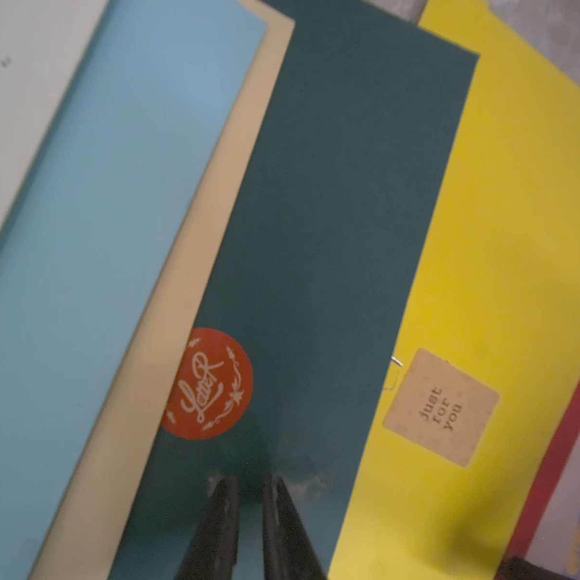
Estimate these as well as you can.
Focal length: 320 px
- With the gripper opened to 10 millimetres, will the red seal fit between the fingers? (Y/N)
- N
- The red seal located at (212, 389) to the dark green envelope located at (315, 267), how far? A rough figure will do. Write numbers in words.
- Forty-four millimetres
